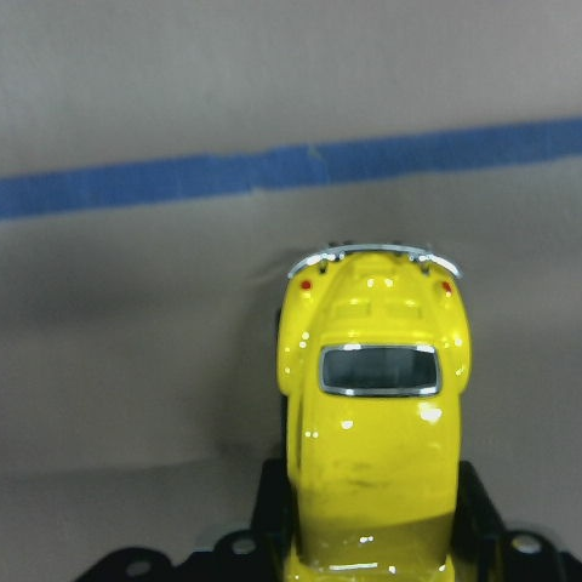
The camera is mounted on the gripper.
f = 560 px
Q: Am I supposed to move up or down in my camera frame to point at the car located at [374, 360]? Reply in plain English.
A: Go up to aim at the car located at [374, 360].
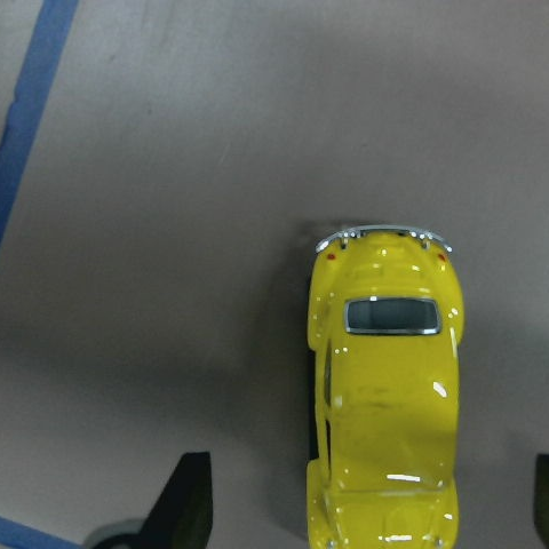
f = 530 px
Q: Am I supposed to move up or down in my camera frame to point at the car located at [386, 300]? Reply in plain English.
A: Go up to aim at the car located at [386, 300].
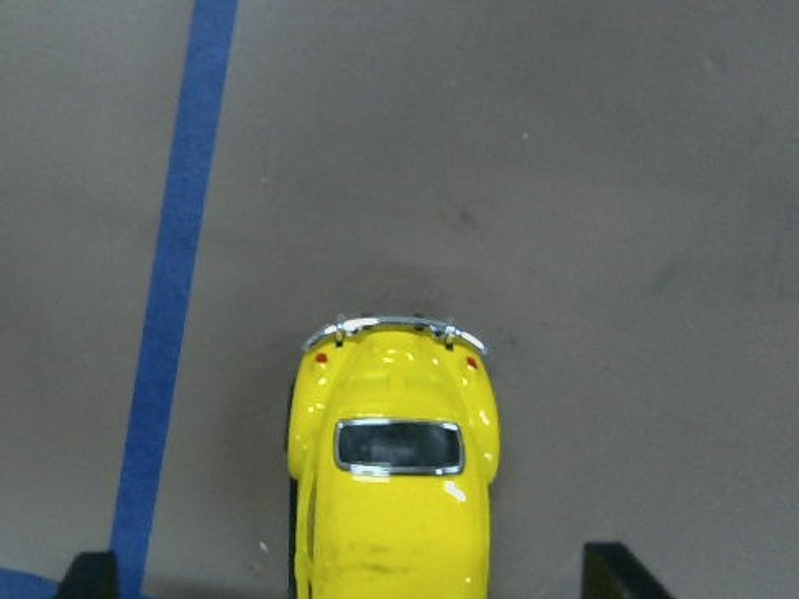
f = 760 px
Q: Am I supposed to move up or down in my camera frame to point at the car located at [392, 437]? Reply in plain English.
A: Go up to aim at the car located at [392, 437].
